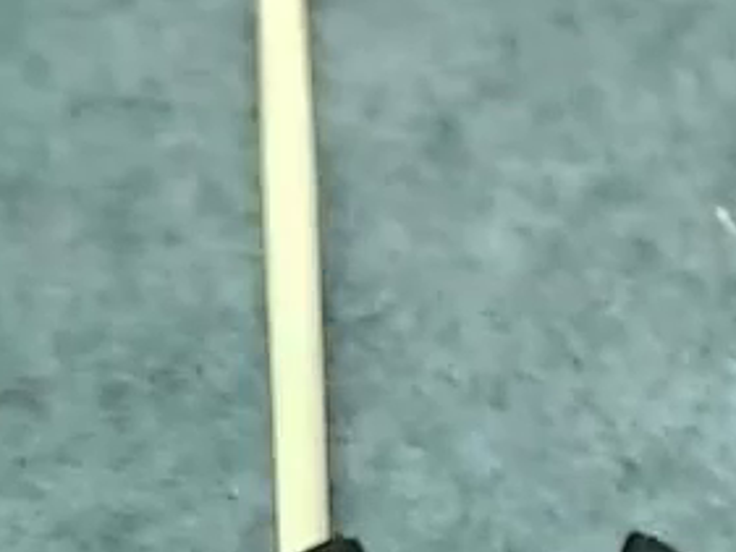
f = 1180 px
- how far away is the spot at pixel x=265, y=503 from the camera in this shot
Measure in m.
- Around 0.139 m.
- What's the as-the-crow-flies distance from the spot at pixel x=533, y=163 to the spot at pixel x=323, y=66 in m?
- Around 0.025 m.
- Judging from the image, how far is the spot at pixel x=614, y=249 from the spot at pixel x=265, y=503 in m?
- Around 0.051 m.
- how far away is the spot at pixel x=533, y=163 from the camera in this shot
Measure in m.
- Around 0.125 m.
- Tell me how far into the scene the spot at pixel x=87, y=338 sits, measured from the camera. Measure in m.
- Around 0.141 m.
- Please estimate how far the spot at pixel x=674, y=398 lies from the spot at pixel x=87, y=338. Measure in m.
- Around 0.068 m.
